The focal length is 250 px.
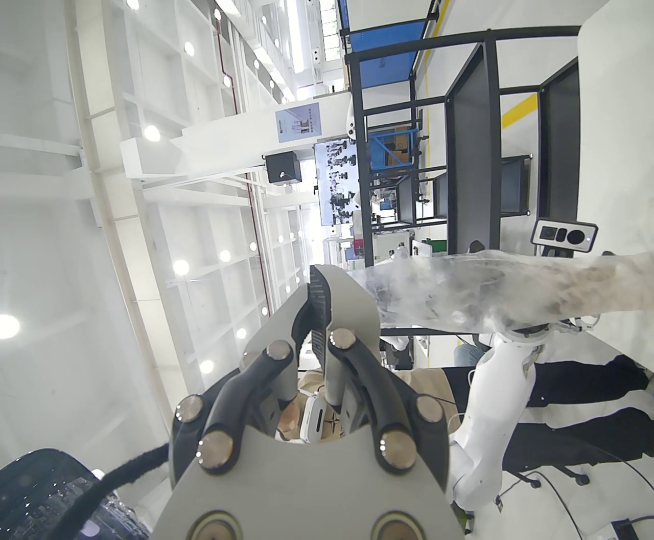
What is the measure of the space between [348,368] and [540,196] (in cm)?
121.0

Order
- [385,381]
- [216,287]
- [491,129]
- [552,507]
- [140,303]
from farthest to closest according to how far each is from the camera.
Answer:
[216,287], [140,303], [552,507], [491,129], [385,381]

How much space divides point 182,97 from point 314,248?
3729 mm

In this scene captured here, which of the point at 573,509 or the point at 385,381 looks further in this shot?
the point at 573,509

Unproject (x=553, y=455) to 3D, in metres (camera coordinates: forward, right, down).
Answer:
(0.679, 0.687, 0.547)

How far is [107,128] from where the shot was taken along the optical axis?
238.7 cm

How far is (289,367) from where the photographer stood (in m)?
0.080

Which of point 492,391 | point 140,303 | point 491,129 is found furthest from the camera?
point 140,303

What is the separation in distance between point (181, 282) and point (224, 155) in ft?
6.052

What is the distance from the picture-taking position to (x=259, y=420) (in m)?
0.073

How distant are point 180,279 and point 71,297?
1.114 meters

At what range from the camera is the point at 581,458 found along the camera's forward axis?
665 mm

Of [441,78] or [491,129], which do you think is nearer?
[491,129]

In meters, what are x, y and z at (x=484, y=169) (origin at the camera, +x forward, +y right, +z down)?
(0.655, 0.442, -0.280)

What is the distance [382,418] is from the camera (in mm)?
62

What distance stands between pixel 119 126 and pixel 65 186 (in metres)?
0.841

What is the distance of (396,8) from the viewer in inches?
95.41

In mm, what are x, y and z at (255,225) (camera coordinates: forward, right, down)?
(4849, -1345, -873)

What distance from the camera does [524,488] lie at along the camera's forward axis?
1473 mm

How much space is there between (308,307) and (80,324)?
137.40 inches

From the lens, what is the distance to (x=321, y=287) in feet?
0.352

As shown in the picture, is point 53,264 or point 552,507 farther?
point 53,264

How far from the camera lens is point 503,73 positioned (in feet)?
5.220
